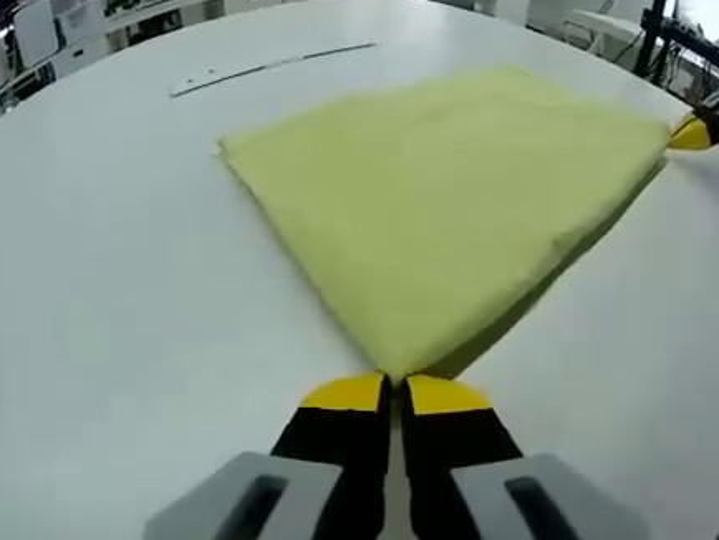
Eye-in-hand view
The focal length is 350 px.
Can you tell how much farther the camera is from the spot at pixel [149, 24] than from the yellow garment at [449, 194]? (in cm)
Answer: 280.0
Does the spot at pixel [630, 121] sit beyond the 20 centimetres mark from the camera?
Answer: yes
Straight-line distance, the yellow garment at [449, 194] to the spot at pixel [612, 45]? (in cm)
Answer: 259.5
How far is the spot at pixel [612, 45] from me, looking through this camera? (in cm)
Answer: 154.7
